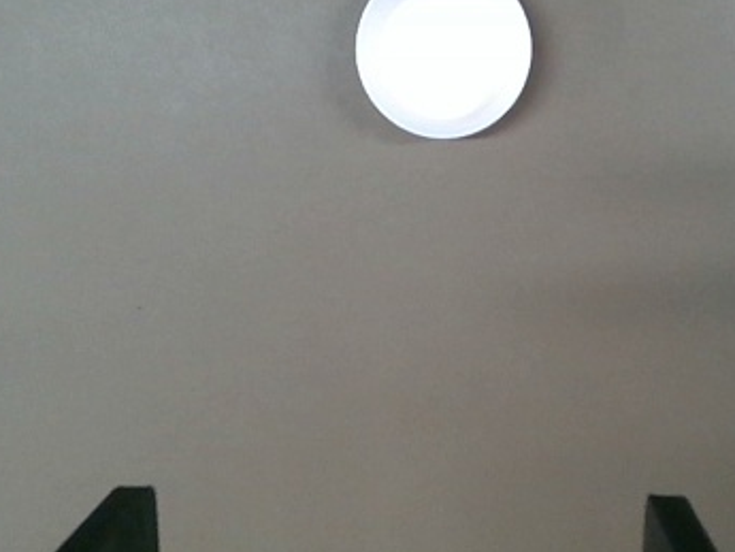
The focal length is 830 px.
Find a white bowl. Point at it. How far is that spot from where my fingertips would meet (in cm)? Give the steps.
Where the fingertips would meet: pixel (402, 543), depth ≈ 16.4 cm
White bowl: pixel (444, 41), depth ≈ 59.5 cm
Ahead = object depth - fingertip depth = 59.5 - 16.4 = 43.1 cm
Right of the fingertips ≈ 0.3 cm
Down from the fingertips ≈ -19.8 cm
Distance = sqrt(ahead^2 + right^2 + down^2) = sqrt(43.1^2 + 0.3^2 + (-19.8)^2) = 47.4 cm
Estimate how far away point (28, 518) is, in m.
0.658
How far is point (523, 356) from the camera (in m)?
0.633
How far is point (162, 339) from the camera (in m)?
0.633
